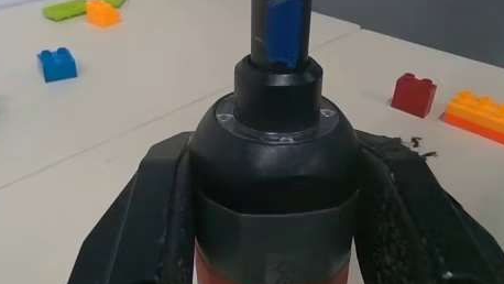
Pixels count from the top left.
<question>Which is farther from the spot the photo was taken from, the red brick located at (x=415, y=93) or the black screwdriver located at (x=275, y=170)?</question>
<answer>red brick</answer>
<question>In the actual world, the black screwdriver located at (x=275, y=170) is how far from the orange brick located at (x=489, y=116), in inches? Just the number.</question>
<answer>13.3</answer>
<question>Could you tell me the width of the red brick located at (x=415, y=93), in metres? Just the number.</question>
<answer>0.033</answer>
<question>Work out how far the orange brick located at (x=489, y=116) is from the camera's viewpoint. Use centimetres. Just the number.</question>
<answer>34.6</answer>
